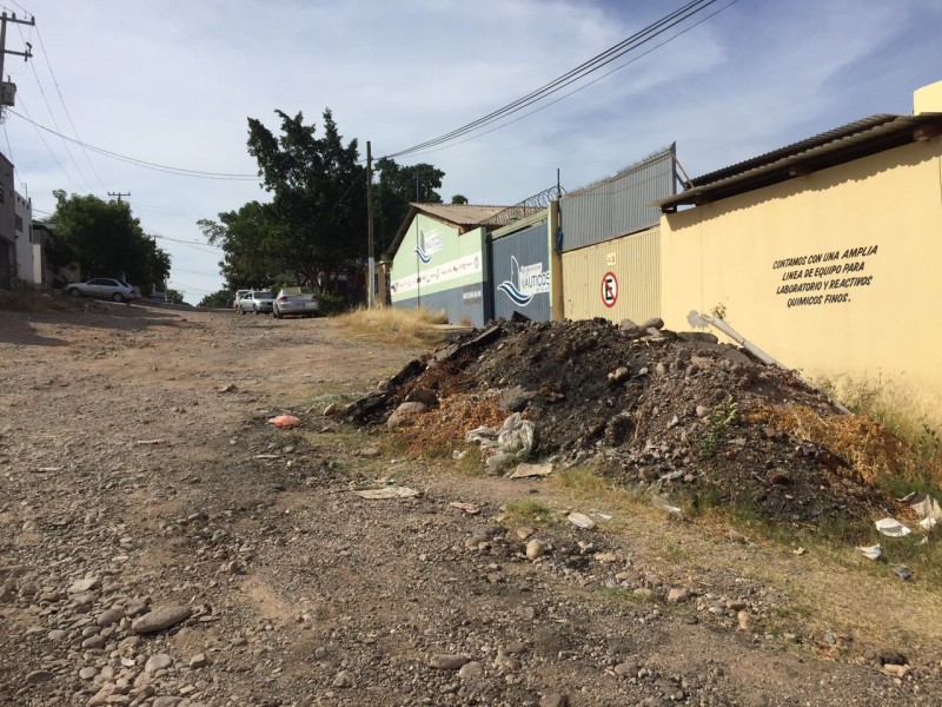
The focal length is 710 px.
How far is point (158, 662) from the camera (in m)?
3.25
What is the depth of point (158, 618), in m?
3.61
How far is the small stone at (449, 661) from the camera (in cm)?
325.2
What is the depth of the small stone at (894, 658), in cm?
338.1
